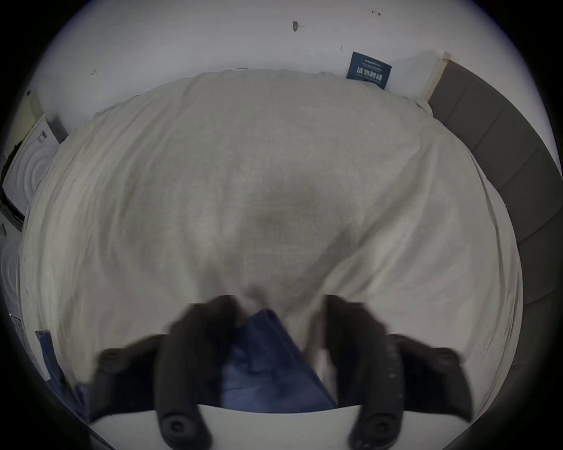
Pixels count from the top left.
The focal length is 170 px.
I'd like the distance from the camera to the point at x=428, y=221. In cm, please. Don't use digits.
thirteen centimetres
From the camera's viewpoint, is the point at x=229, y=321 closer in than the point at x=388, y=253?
yep
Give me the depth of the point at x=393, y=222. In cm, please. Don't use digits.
thirteen centimetres
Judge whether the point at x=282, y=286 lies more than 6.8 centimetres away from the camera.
yep
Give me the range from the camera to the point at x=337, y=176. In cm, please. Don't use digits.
fifteen centimetres
